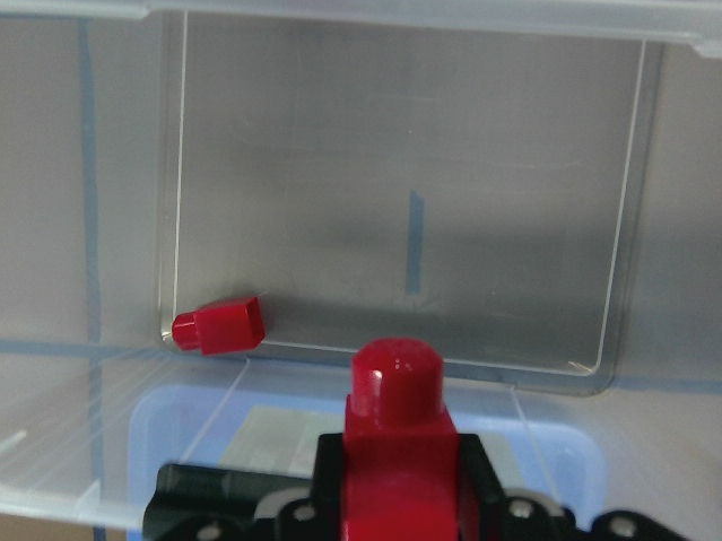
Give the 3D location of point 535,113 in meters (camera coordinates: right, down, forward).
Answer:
(0.116, -0.105, 0.348)

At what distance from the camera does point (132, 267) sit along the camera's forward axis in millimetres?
383

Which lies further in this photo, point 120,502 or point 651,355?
point 651,355

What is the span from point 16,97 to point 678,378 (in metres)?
0.510

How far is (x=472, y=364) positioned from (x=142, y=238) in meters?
0.254

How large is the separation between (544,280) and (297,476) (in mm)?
222

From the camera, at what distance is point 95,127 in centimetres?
37.1

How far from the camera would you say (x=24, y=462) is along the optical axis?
0.798ft

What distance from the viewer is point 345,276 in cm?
37.1

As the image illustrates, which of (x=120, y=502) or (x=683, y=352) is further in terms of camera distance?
(x=683, y=352)

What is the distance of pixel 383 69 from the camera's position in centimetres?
35.1

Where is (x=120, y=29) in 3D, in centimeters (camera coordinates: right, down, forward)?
(-16.6, -16.6, 36.1)

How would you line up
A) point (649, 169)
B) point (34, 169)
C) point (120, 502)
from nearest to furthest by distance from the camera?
point (120, 502)
point (649, 169)
point (34, 169)

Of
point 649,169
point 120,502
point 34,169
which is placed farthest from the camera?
point 34,169

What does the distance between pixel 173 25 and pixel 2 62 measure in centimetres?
12.8

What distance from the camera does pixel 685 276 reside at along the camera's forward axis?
35.5cm

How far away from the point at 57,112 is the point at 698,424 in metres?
0.507

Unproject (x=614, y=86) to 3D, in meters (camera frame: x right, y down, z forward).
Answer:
(0.167, -0.122, 0.343)

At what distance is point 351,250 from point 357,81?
11.4cm

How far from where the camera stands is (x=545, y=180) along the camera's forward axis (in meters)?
0.353

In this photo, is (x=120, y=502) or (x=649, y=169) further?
(x=649, y=169)

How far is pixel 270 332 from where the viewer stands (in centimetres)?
38.1

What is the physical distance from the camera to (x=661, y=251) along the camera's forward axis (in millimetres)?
354
